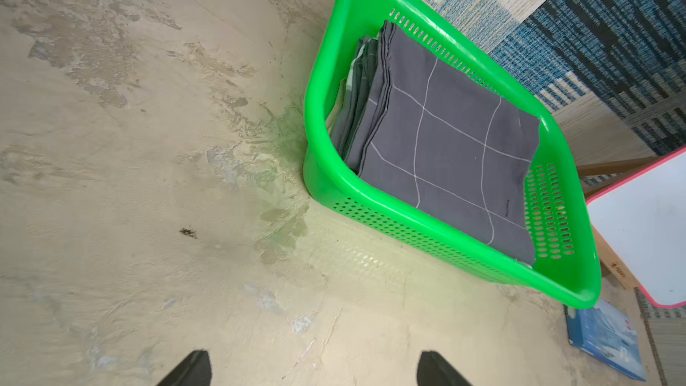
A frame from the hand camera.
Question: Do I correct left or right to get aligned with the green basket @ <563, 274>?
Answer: Looks like right.

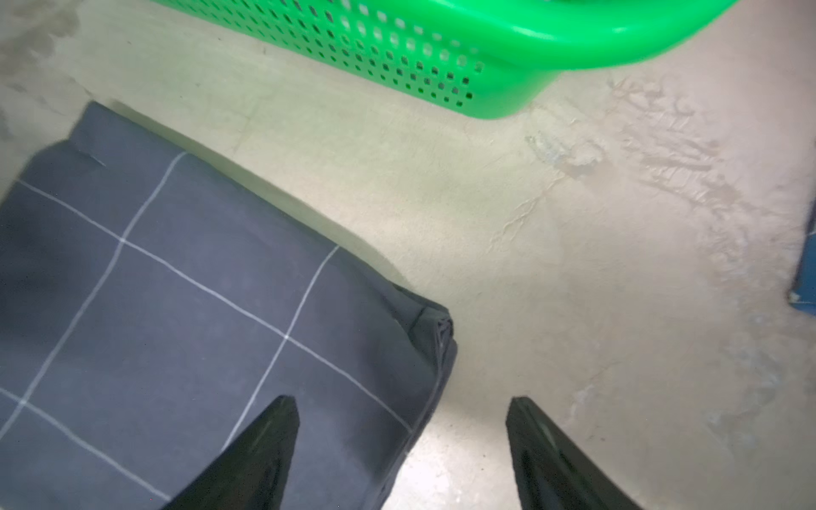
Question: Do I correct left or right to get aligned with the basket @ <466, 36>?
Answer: Looks like right.

